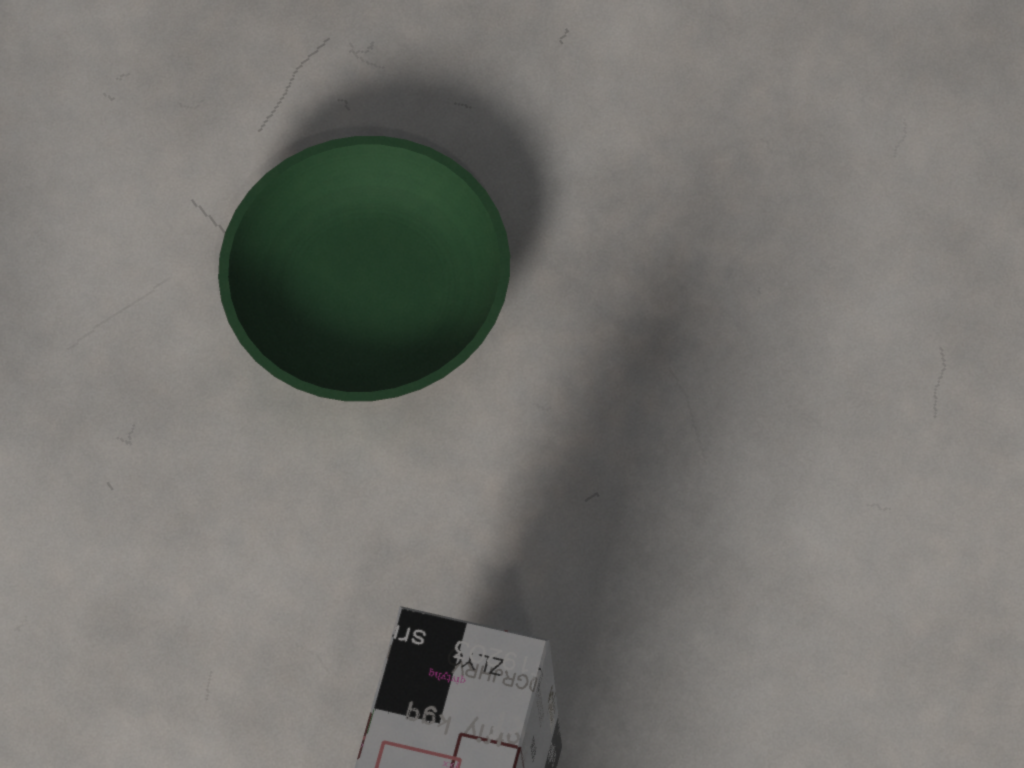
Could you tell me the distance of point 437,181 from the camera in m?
1.08

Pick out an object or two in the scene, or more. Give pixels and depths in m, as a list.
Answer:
- bowl (364,268): 1.081 m

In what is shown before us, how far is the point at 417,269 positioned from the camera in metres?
1.08

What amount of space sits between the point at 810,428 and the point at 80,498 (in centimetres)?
21.4

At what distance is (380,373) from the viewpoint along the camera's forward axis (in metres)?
1.06

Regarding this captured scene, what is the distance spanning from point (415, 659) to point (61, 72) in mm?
271

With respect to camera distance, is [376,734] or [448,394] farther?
[448,394]

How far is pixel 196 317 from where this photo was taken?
3.549 feet

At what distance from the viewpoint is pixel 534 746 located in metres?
0.95

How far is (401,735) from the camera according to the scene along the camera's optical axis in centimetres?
92.8

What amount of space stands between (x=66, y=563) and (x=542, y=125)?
0.644ft

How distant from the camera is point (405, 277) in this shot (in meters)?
1.08

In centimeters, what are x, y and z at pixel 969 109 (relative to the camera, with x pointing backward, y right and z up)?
(-109.6, 13.8, 8.3)

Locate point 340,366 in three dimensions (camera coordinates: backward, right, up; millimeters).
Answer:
(-1068, -50, 5)

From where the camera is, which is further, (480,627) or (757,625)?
(757,625)

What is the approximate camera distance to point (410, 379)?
1.05 meters

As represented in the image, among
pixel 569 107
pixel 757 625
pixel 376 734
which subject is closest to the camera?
pixel 376 734

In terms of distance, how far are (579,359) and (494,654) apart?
158 mm
